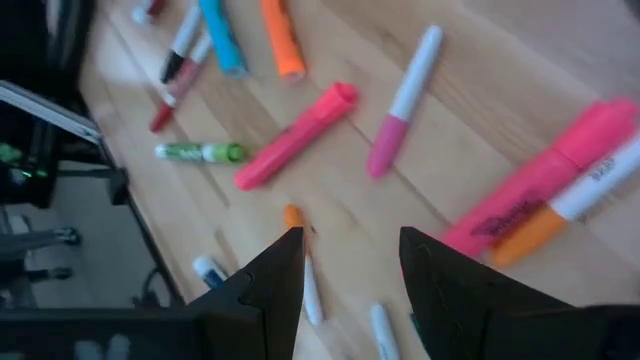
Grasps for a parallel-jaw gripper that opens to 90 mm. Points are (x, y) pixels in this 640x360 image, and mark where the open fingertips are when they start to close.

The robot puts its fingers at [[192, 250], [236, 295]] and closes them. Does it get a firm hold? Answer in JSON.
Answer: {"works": true}

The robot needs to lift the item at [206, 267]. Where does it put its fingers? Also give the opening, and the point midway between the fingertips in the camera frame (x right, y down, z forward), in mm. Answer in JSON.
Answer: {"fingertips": [[193, 244], [234, 296]], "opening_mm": 73, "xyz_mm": [-103, 83, 309]}

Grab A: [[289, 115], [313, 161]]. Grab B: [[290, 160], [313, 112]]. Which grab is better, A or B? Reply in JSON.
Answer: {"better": "A", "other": "too_narrow"}

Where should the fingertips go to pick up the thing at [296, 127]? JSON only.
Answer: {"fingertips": [[284, 121], [306, 165]]}

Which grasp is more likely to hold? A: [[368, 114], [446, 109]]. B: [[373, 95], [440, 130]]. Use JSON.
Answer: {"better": "B", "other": "slips"}

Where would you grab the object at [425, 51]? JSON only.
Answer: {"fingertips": [[382, 97], [432, 118]]}

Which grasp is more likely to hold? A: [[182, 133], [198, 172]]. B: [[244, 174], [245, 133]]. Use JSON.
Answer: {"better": "A", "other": "off_balance"}

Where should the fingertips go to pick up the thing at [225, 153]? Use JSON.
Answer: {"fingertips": [[202, 131], [202, 171]]}

